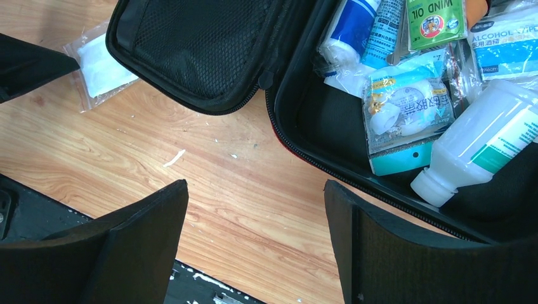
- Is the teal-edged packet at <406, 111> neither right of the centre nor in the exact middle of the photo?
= no
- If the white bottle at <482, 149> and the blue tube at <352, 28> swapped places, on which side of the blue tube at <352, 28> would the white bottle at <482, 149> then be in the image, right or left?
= left
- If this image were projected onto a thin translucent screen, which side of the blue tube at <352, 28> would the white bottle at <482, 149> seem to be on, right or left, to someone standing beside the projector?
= right
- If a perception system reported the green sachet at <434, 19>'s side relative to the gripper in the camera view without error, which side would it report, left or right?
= right
